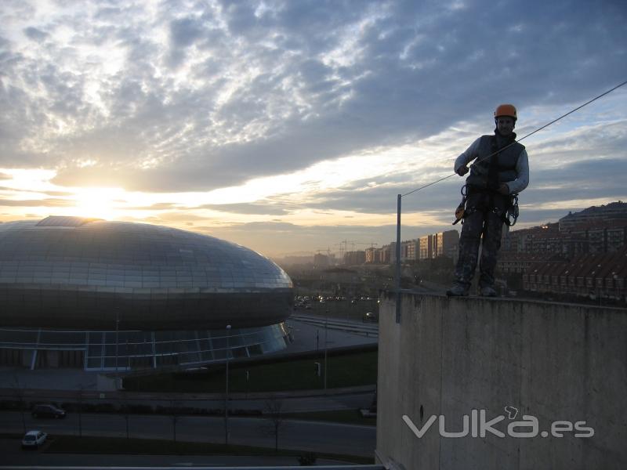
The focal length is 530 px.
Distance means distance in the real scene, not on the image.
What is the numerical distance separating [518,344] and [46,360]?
49458 millimetres

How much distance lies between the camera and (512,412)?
475 cm

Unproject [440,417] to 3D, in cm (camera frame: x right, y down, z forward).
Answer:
(142, 204, 595)

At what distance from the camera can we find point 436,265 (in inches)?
639

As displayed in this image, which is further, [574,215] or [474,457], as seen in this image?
[574,215]

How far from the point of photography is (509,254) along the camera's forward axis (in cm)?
884

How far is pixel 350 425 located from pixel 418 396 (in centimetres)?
2579

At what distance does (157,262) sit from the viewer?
4959cm

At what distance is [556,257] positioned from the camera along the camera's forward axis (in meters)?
8.05

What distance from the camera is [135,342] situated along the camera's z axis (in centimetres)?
4812

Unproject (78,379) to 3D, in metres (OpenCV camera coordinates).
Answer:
(-18.59, 11.45, 42.28)

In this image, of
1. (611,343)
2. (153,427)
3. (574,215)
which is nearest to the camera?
(611,343)

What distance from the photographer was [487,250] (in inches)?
286

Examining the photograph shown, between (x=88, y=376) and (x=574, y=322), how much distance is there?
149ft

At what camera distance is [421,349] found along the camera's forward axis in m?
6.68

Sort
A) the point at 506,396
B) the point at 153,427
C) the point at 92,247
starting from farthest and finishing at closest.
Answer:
the point at 92,247 > the point at 153,427 > the point at 506,396

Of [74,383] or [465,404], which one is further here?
[74,383]

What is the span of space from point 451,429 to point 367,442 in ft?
77.2

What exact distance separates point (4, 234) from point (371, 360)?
36.2 m

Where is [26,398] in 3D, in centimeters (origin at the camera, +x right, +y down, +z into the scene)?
(-1964, 1117, 3650)

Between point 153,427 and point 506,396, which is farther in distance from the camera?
point 153,427

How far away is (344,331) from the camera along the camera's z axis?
68062 millimetres

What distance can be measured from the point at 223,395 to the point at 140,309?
47.2ft
